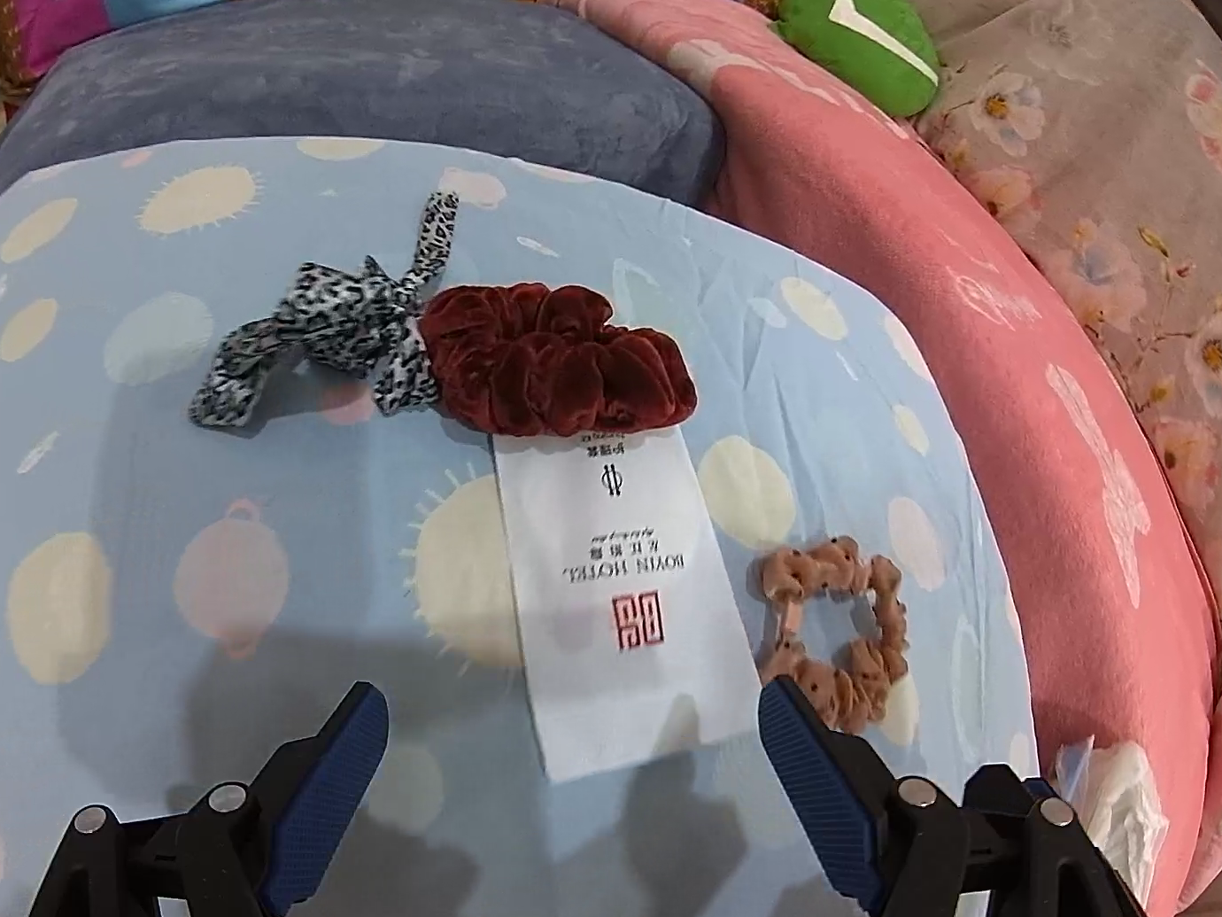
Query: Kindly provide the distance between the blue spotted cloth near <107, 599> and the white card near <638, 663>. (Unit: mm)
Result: The real-world distance between the blue spotted cloth near <107, 599> and the white card near <638, 663> is approximately 160mm.
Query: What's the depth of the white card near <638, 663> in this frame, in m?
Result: The distance between the lens and the white card near <638, 663> is 0.157m.
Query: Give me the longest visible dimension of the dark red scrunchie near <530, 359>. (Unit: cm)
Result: Physically, the dark red scrunchie near <530, 359> is about 7.6cm in length.
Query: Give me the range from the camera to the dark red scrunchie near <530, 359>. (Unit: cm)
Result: Seen from the camera, the dark red scrunchie near <530, 359> lies at a depth of 14.7cm.
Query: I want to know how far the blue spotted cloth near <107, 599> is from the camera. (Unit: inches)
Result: The blue spotted cloth near <107, 599> has a depth from the camera of 4.5in.
